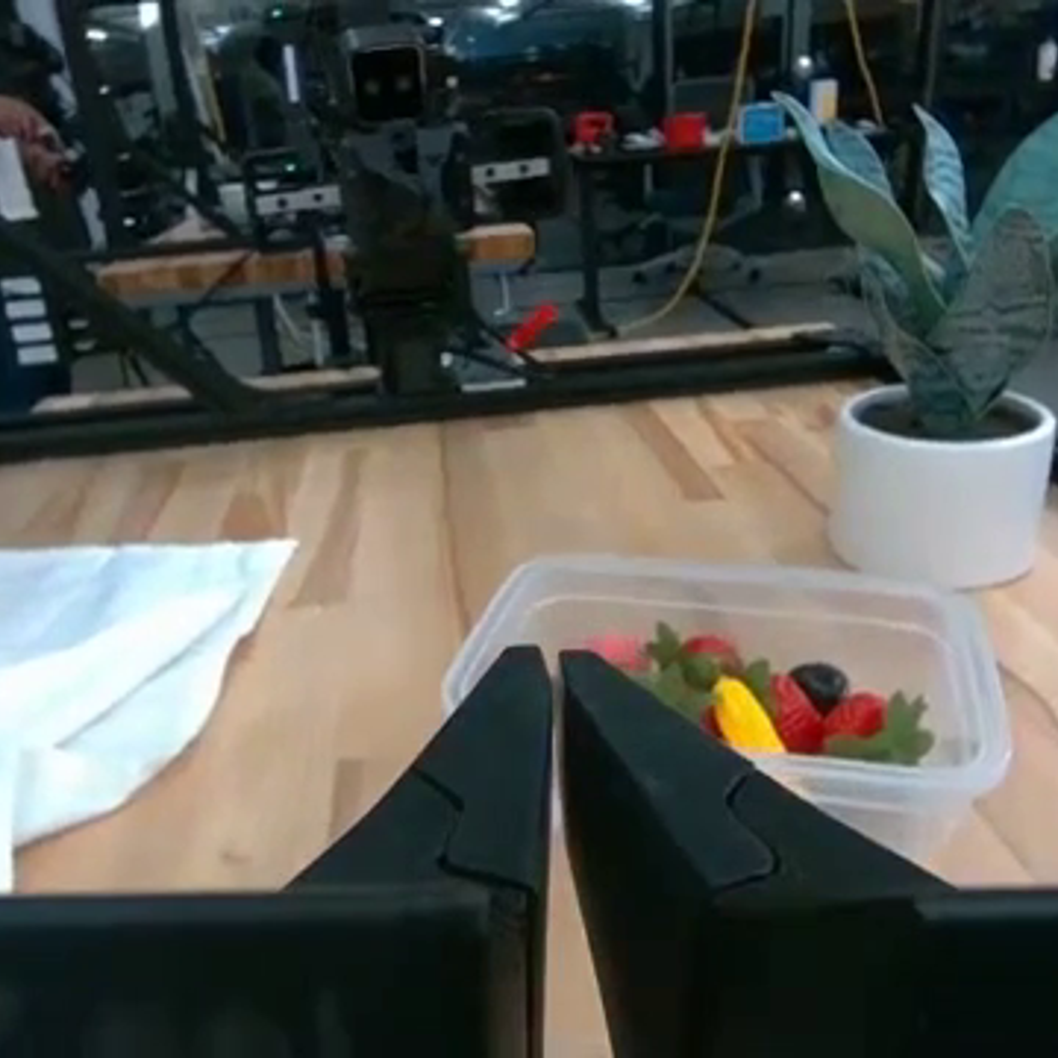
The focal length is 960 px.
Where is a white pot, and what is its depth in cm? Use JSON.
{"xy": [936, 518], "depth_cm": 45.6}
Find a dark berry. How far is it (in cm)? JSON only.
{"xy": [824, 680], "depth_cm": 36.1}
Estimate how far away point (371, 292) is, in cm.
71.3
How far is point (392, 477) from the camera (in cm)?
64.8
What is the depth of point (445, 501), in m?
0.604
